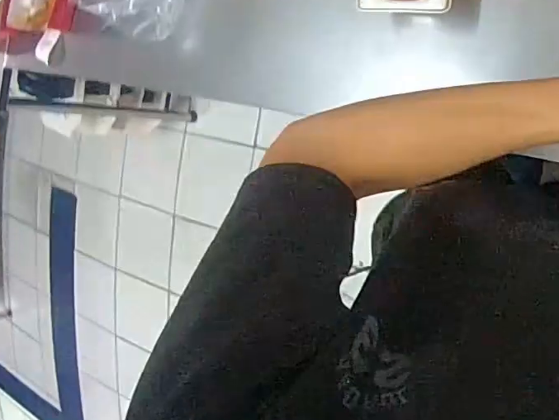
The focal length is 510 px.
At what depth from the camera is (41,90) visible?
136.0 cm

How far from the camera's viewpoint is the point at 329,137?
1.098ft

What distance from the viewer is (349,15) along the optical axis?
0.642 m

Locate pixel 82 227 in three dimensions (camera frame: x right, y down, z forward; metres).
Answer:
(-0.865, 0.082, 2.084)

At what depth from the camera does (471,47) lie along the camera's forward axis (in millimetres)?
564

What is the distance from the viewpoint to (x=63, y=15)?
2.879 ft

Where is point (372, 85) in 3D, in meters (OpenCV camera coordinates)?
(0.113, -0.155, 0.616)

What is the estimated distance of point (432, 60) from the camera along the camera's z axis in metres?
0.585

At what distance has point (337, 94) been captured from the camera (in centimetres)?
64.7

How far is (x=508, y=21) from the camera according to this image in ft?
1.783

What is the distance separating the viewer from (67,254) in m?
2.151
